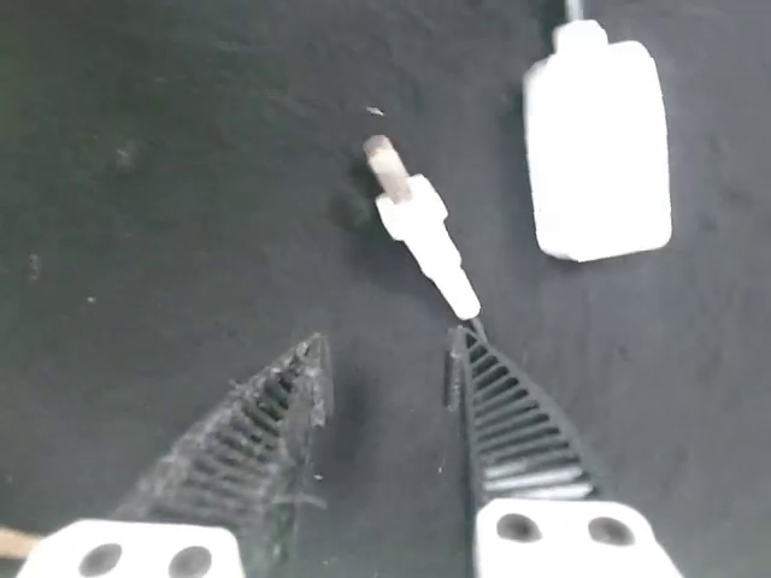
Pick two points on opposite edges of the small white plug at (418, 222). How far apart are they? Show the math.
Physical size ≈ 5.6 cm
Endpoints: (375, 136), (466, 319)
Size in pixels = √((466 − 375)² + (319 − 136)²) = 204 px
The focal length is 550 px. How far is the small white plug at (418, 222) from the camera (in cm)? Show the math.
Depth = focal length × physical size ÷ size in pixels = 550 × 5.6 ÷ 204 = 15.1 cm
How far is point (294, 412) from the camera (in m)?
0.11
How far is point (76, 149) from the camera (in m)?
0.13
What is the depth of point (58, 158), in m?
0.13
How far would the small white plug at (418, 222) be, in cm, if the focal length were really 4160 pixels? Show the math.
Depth = focal length × physical size ÷ size in pixels = 4160 × 5.6 ÷ 204 = 114.2 cm
